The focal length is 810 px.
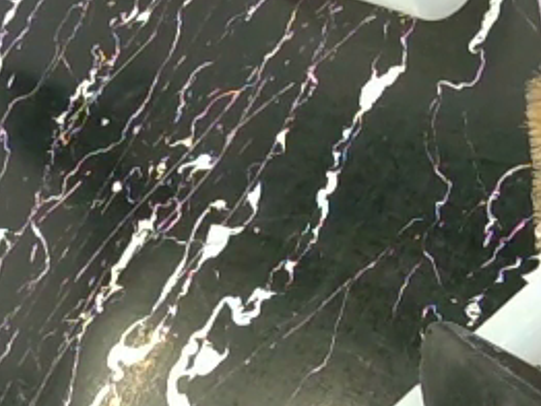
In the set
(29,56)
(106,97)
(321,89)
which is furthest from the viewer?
(29,56)

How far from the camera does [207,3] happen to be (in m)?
0.483

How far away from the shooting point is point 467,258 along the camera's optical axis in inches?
13.73

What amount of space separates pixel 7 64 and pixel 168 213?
0.200 meters

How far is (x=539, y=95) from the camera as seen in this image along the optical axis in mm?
349

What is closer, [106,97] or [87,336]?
[87,336]

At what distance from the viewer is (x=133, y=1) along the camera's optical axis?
515 mm

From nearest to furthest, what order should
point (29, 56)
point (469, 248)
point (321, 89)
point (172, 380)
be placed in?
point (469, 248)
point (172, 380)
point (321, 89)
point (29, 56)

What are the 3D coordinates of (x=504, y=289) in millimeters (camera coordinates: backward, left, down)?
(-337, -94, 35)

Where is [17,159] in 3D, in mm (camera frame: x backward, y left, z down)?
(-503, 161, -28)

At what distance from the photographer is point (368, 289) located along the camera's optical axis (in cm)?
36.2

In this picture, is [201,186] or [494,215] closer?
[494,215]

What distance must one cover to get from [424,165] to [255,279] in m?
0.095

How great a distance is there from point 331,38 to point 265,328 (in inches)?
6.21

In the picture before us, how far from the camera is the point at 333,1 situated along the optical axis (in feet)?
1.445

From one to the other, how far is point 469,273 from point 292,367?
0.287ft

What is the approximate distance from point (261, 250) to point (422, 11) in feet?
0.440

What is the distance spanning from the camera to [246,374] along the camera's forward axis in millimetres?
371

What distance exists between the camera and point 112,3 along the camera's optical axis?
52.3cm

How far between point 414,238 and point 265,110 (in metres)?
0.114

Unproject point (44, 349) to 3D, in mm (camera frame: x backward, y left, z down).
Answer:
(-430, 124, 80)

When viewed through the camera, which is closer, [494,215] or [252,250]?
[494,215]

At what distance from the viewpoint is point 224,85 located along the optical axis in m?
0.450
